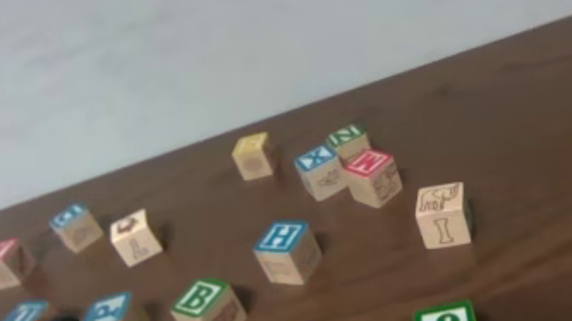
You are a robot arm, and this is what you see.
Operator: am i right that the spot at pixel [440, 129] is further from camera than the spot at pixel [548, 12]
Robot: no
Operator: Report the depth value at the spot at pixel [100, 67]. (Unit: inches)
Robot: roughly 24.4 in
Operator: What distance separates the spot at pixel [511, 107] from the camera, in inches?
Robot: roughly 18.4 in
